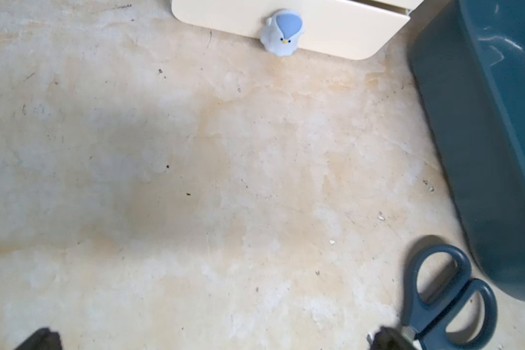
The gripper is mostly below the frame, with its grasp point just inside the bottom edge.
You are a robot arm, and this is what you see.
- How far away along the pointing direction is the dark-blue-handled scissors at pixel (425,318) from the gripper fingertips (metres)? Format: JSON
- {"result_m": 0.086}
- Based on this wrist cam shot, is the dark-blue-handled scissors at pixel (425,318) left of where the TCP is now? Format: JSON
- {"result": false}
